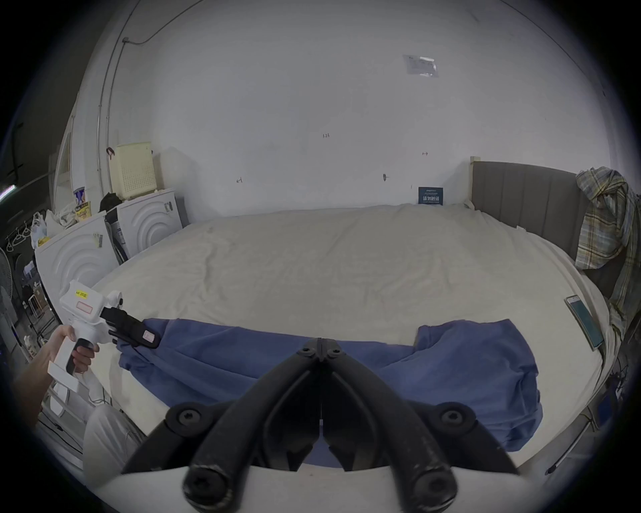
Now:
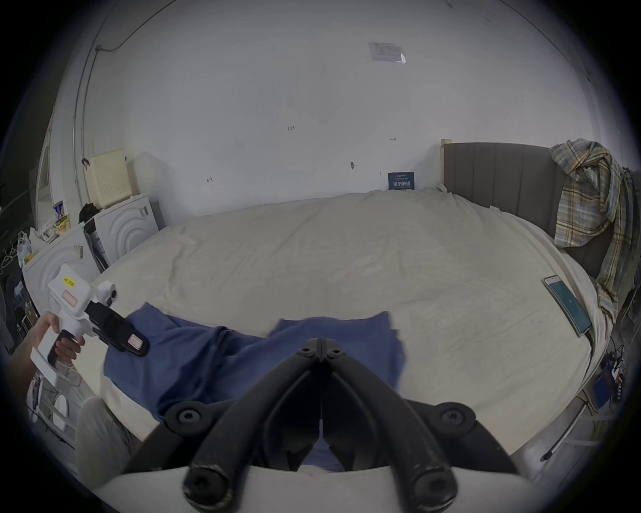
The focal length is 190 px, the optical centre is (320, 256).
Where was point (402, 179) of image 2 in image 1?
[431, 194]
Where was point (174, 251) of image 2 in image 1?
[205, 250]
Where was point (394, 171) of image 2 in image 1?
[425, 186]
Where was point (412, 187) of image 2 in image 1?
[440, 203]
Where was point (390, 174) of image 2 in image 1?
[420, 189]
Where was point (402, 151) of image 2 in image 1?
[433, 166]
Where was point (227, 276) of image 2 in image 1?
[272, 282]
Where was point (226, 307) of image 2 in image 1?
[278, 314]
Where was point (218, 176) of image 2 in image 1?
[248, 178]
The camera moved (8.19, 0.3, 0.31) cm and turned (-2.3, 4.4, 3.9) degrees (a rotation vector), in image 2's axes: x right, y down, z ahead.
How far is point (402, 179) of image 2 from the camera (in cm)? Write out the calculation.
In image 1: (431, 194)
Lens distortion: too large to triangulate
Depth: about 106.8 cm
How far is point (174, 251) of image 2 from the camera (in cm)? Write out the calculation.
In image 1: (205, 250)
Lens distortion: too large to triangulate
Depth: about 60.0 cm
